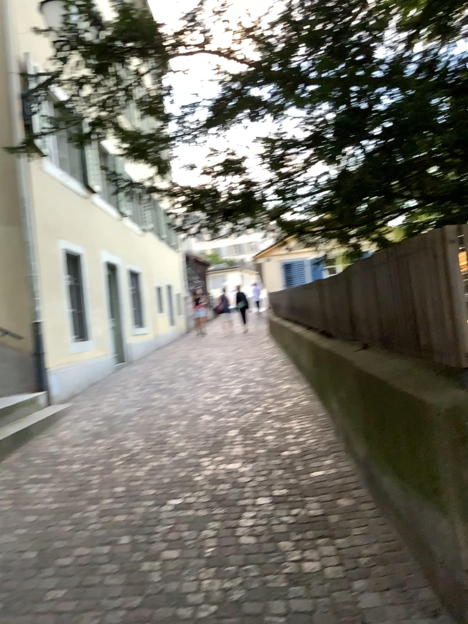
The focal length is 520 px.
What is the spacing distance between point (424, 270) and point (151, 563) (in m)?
2.08

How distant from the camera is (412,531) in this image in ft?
7.84

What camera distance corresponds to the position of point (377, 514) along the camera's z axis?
300 centimetres

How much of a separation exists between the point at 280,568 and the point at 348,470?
4.05ft

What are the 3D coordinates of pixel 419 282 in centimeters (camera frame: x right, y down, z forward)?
(92, -11, 258)

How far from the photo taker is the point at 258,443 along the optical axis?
4.68 meters

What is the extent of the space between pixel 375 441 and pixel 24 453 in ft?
10.7

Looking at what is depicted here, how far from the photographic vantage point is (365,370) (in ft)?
9.87

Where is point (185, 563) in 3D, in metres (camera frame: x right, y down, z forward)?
(-0.25, 1.37, 2.78)

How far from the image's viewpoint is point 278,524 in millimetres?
3125

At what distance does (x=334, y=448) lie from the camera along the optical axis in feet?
13.9

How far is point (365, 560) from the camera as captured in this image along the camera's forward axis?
263 cm

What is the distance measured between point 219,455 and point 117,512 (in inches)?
46.5

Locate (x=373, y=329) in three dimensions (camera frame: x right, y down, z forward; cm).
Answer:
(86, 15, 322)

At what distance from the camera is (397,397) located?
8.12 ft

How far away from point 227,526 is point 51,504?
1.32 meters

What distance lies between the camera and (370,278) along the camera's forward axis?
3074 millimetres
